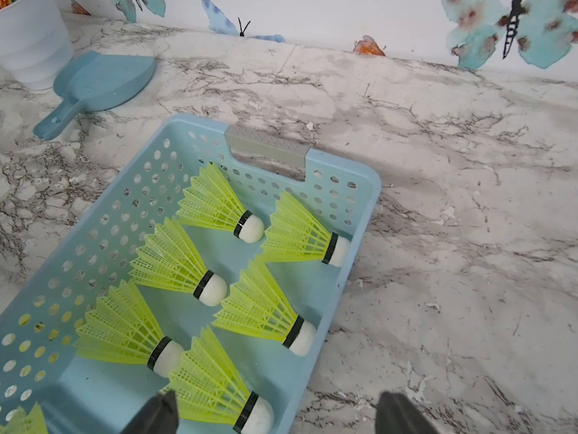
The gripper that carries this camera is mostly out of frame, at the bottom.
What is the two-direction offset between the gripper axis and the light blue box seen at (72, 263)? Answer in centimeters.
In gripper coordinates, pointing the fingers straight at the light blue box seen at (72, 263) calls for a shift of 15.6 cm left and 5.9 cm down.

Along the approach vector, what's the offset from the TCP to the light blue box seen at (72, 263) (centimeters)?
16.4 cm along the approach axis.

